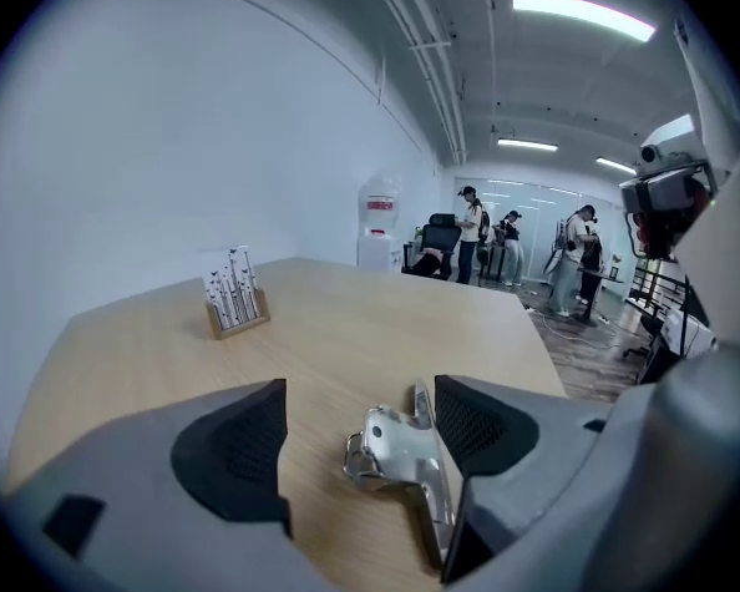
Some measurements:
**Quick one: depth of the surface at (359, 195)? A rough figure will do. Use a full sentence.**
The distance between the camera and the surface at (359, 195) comes out to 137 centimeters.

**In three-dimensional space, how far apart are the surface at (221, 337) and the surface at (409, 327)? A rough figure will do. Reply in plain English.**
Straight-line distance, the surface at (221, 337) to the surface at (409, 327): 33 centimeters.

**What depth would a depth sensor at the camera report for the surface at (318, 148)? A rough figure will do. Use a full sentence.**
The estimated depth of the surface at (318, 148) from the camera is 90 centimeters.

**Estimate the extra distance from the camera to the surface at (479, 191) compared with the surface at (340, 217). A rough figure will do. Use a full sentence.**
Relative to the camera, the surface at (479, 191) is deeper than the surface at (340, 217) by 309 centimeters.

